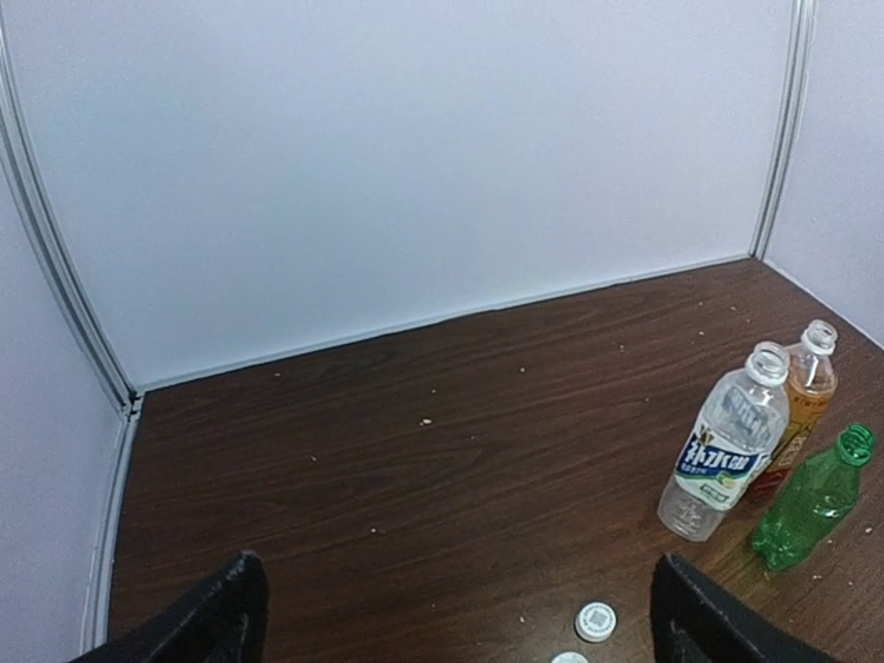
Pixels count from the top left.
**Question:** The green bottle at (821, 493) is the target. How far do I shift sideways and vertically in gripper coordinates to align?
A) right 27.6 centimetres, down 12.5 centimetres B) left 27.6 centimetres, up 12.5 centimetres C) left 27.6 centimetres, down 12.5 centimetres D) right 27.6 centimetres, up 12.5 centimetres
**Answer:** A

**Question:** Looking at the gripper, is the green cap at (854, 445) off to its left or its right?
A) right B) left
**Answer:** A

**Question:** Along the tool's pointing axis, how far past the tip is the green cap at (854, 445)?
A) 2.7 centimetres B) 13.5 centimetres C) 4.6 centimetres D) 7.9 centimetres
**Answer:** B

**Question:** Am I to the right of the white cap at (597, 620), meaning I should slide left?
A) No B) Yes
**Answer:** A

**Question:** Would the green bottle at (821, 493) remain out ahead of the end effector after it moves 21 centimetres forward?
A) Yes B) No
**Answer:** B

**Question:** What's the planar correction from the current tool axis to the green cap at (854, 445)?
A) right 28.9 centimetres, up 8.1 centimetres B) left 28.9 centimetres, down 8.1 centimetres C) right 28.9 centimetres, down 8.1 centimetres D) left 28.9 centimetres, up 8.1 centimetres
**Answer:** C

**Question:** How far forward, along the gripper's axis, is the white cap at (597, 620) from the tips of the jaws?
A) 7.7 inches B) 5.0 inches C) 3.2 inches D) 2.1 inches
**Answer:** B

